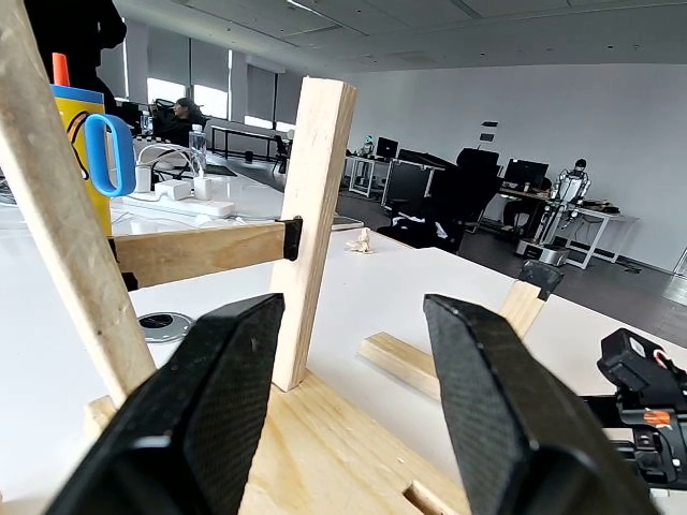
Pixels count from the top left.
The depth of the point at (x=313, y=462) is 7.5in.
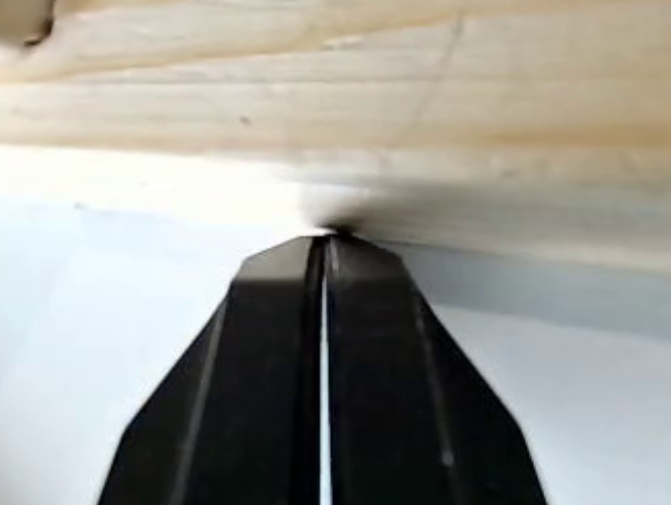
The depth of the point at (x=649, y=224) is 2.8in.
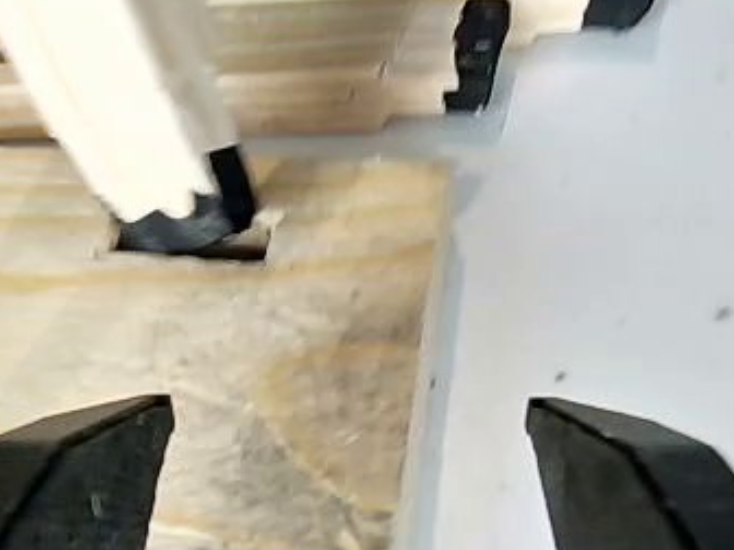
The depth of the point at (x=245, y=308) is 5.6in.
